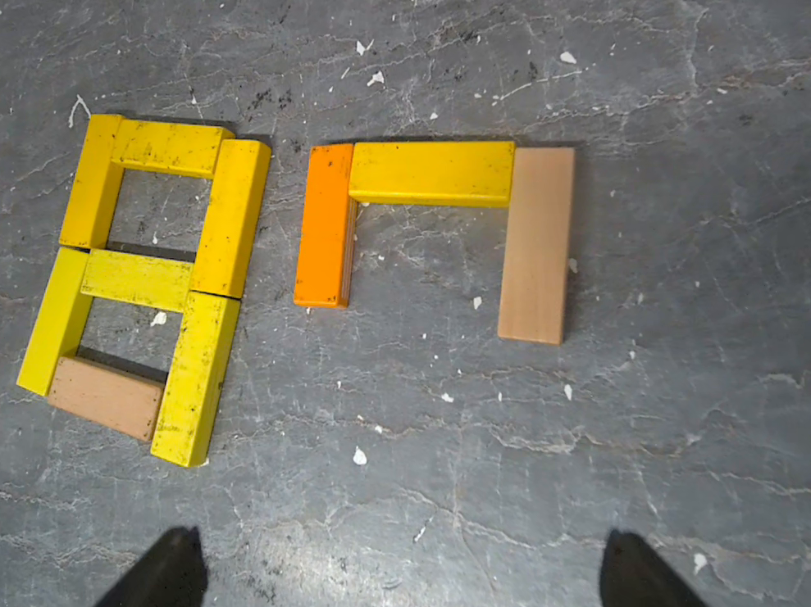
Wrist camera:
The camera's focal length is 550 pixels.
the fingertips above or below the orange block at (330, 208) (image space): below
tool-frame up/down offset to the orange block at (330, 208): down: 3.5 centimetres
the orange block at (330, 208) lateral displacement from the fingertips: left: 4.6 centimetres
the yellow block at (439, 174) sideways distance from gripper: right: 1.4 centimetres
